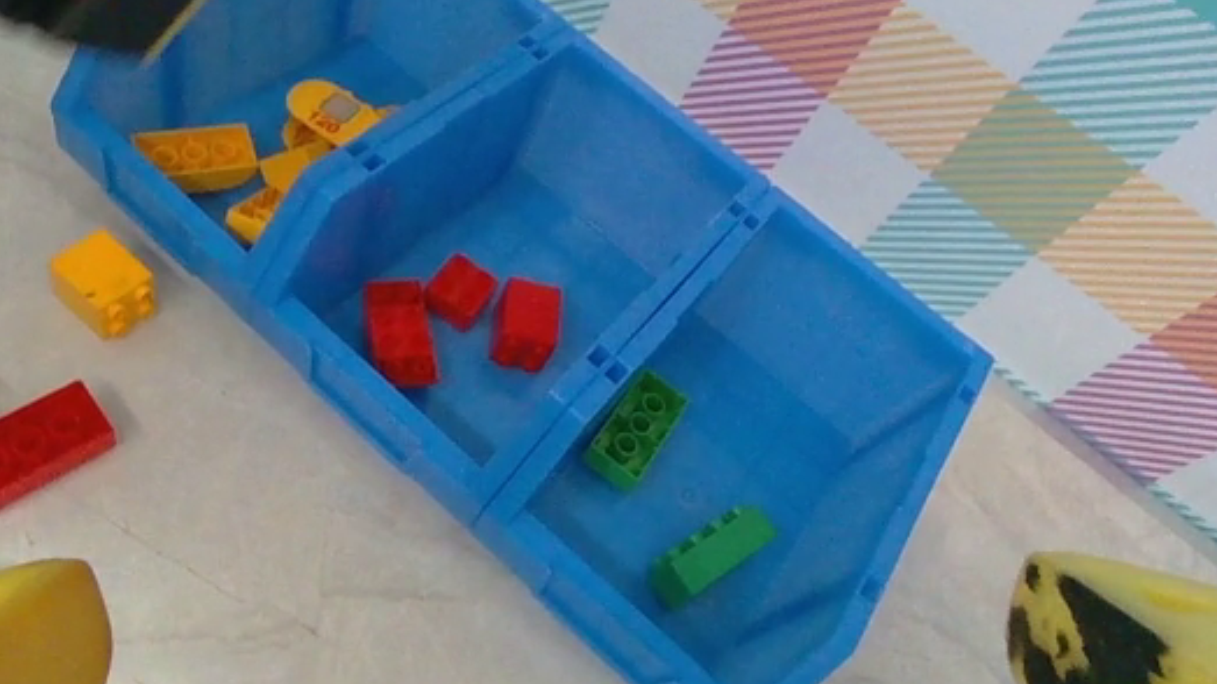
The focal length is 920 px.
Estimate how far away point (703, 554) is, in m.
0.460
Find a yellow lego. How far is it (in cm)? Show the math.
Location: (101, 280)
Opposite edges: (67, 247), (140, 319)
Size in pixels = √((140 − 67)² + (319 − 247)²) = 103 px
Actual size ≈ 5.0 cm
Depth = focal length × actual size ÷ size in pixels = 920 × 5.0 ÷ 103 = 44.7 cm
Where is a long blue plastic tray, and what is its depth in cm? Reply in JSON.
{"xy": [524, 154], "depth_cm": 60.0}
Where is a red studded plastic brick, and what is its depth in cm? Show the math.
Location: (54, 433)
Opposite edges: (10, 412), (48, 482)
Size in pixels = √((48 − 10)² + (482 − 412)²) = 80 px
Actual size ≈ 3.6 cm
Depth = focal length × actual size ÷ size in pixels = 920 × 3.6 ÷ 80 = 41.4 cm
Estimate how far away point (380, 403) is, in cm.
43.2
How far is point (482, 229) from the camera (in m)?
0.576
